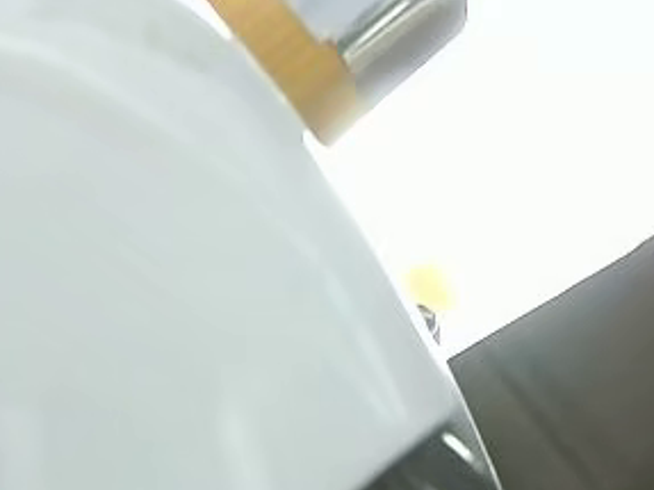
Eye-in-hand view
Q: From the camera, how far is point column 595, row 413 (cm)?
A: 209.4
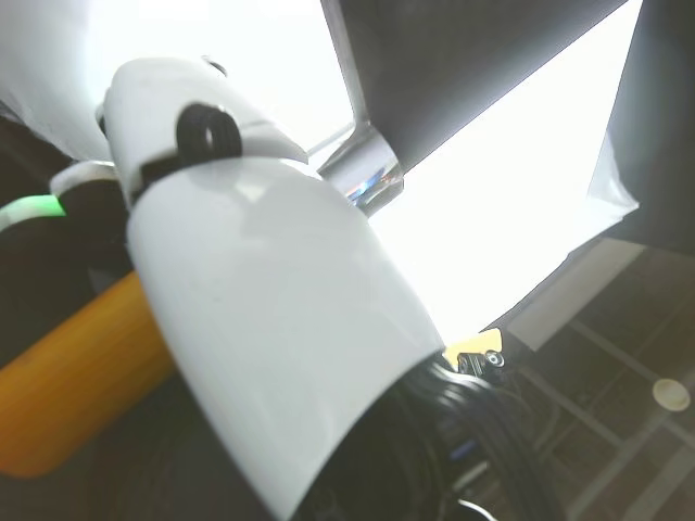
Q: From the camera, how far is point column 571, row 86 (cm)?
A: 43.1
